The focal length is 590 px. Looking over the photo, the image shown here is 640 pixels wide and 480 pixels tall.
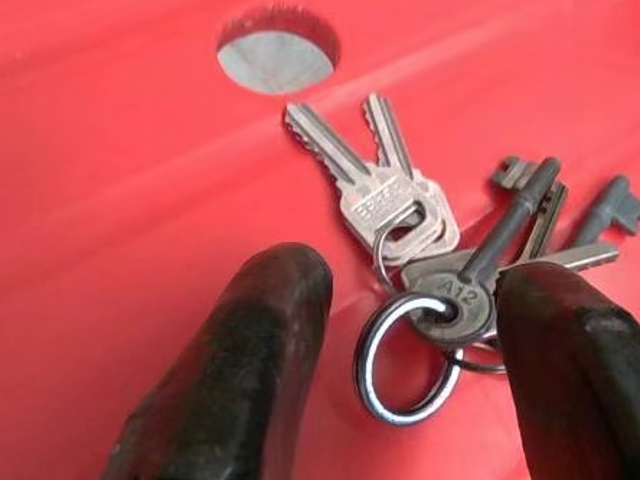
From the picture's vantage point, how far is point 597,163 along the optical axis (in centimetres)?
15.7

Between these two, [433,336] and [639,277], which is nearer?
[433,336]

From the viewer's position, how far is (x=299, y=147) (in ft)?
0.45

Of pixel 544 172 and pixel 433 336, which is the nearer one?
pixel 433 336

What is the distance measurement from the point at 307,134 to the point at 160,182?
0.04 metres

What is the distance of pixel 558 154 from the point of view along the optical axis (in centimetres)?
15.5

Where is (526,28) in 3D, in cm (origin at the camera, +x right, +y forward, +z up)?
(6.1, 16.9, 6.3)

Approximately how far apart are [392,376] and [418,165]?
5.4cm

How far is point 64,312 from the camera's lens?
11.4cm

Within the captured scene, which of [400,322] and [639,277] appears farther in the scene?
[639,277]

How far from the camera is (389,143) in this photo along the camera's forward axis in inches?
5.50

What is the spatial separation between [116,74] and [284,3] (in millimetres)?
48

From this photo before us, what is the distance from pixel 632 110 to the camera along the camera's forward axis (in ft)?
0.55

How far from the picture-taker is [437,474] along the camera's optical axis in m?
0.11

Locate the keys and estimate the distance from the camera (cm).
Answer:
[457, 294], 11.8 cm

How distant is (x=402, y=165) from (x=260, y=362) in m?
0.08

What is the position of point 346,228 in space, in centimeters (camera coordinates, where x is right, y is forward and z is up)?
(0.6, 13.3, 0.3)

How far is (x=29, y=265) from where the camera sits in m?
0.12
